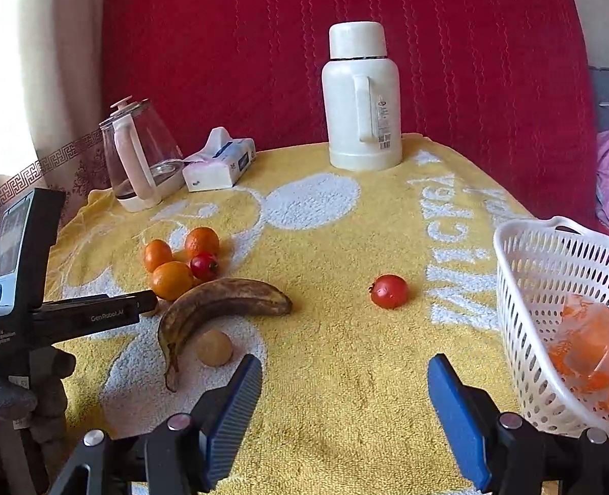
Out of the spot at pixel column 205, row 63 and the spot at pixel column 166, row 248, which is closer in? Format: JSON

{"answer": "spot at pixel column 166, row 248"}

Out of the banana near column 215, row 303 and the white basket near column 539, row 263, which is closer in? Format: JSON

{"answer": "white basket"}

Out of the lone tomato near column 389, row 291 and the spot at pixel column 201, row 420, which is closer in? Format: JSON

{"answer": "spot at pixel column 201, row 420"}

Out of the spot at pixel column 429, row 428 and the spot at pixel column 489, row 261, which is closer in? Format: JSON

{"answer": "spot at pixel column 429, row 428"}

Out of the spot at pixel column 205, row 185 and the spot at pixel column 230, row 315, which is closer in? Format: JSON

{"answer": "spot at pixel column 230, row 315"}

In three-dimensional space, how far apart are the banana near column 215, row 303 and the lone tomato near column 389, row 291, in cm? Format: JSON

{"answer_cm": 14.1}

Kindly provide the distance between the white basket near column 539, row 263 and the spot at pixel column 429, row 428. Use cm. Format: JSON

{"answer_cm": 14.8}

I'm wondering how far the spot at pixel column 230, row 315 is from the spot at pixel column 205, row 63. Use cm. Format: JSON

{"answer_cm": 87.7}

